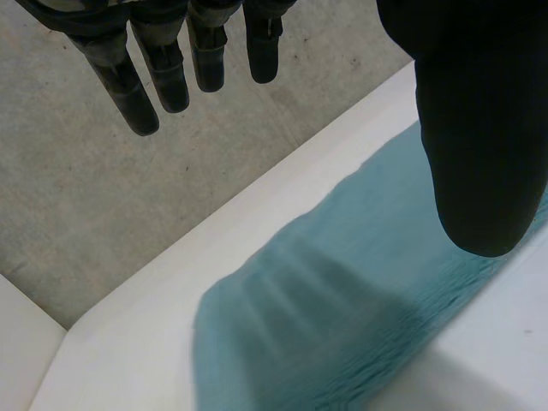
1. Is it the case that the spot at column 32, row 69 lies farther from the camera than the spot at column 342, row 101? Answer yes or no.
no
2. The spot at column 518, row 293 or the spot at column 243, row 180, which one's closer?
That's the spot at column 518, row 293.
3. Now determine: the spot at column 284, row 182 or the spot at column 187, row 221, which is farther from the camera?
The spot at column 187, row 221 is farther.
4. The spot at column 284, row 182 is how far from the spot at column 32, row 69?
Straight line: 44.5 centimetres.
5. need distance the spot at column 187, row 221 to the spot at column 518, row 293
Roughly 56.8 centimetres.
6. Depth reading at the spot at column 262, row 118?
Estimated at 67.0 centimetres.
